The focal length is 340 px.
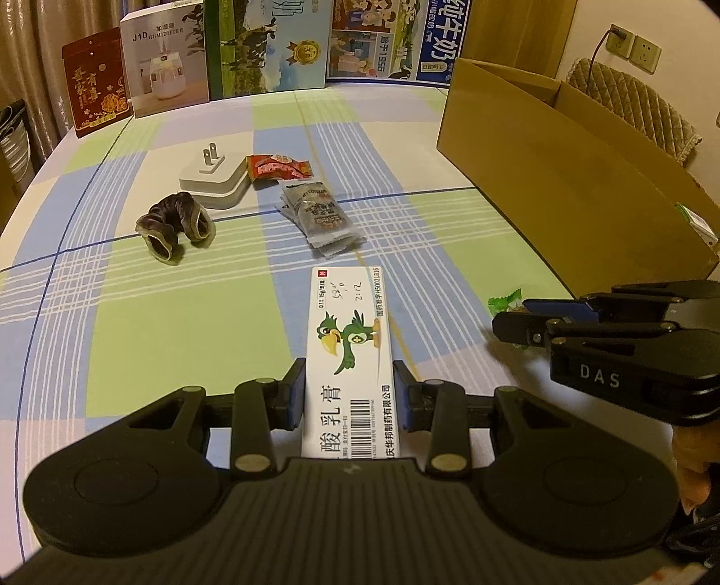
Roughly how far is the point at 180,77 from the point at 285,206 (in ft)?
1.159

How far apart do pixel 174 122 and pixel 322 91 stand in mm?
253

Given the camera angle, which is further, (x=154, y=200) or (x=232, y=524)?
(x=154, y=200)

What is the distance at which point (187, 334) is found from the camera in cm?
20.7

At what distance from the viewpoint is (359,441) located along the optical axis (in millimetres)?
122

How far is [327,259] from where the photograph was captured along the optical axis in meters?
0.264

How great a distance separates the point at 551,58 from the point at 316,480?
1.134m

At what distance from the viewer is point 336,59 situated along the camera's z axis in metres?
0.515

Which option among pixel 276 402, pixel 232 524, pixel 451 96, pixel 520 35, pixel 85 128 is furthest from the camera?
pixel 520 35

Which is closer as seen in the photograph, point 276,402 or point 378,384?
point 276,402

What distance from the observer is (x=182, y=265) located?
0.246 metres

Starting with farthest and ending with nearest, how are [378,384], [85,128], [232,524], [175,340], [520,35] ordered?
[520,35], [85,128], [175,340], [378,384], [232,524]

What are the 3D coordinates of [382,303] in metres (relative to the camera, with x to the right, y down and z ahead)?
(0.015, 0.009, 0.163)

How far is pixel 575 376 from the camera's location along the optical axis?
0.115 m

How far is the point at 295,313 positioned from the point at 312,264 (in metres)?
0.048

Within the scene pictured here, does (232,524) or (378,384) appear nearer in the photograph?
(232,524)

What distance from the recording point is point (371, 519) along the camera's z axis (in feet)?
0.152

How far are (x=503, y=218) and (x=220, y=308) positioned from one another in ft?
0.933

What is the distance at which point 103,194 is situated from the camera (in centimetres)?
29.7

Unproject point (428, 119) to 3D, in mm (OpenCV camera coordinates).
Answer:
(118, -256, 468)

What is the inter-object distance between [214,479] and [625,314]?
0.679ft

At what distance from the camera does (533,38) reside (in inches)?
25.01

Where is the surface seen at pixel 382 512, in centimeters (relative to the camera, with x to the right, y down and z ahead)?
(0.5, 3.9, 4.8)
